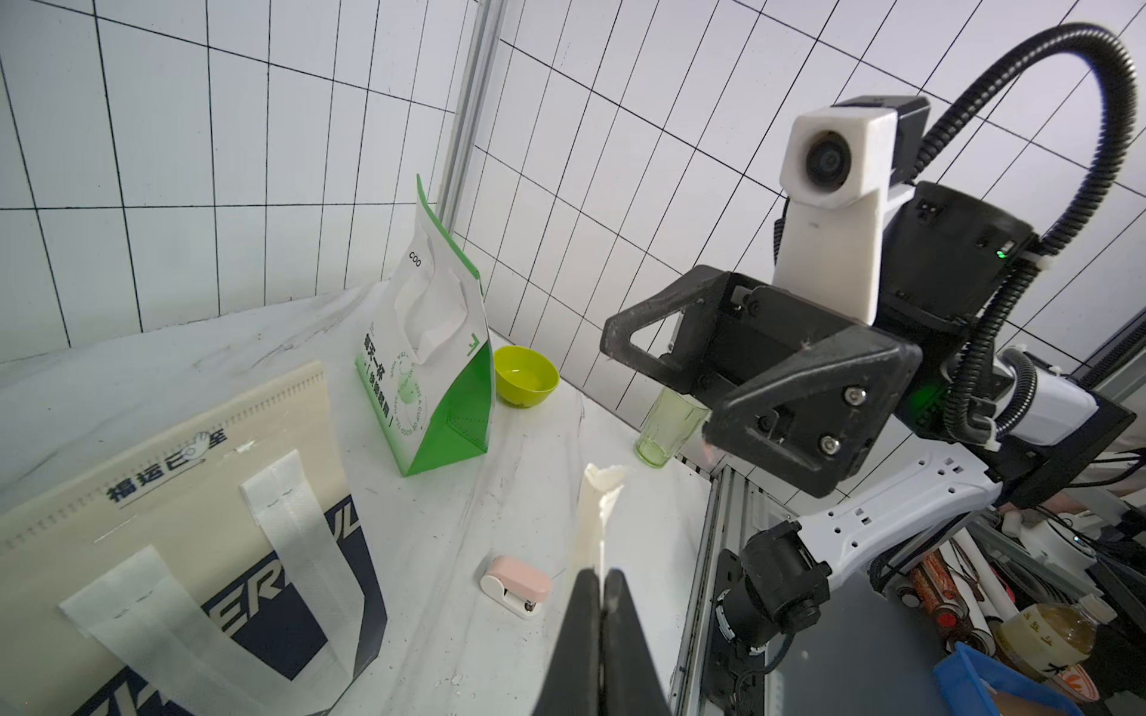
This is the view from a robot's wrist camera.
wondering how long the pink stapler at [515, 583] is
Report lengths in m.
0.063 metres

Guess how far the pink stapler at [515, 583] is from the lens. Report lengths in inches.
15.7 inches

